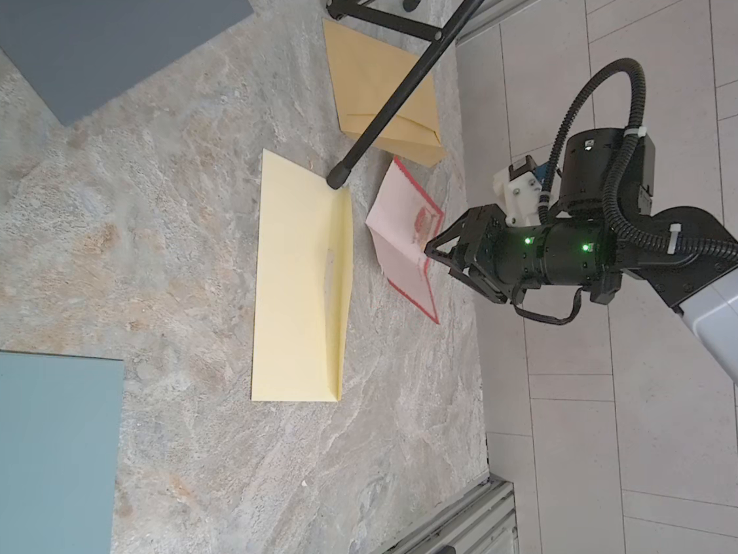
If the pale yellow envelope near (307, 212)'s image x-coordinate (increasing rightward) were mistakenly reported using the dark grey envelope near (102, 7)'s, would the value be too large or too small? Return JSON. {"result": "too small"}
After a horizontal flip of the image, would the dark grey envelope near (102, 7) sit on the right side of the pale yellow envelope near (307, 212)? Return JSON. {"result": "yes"}
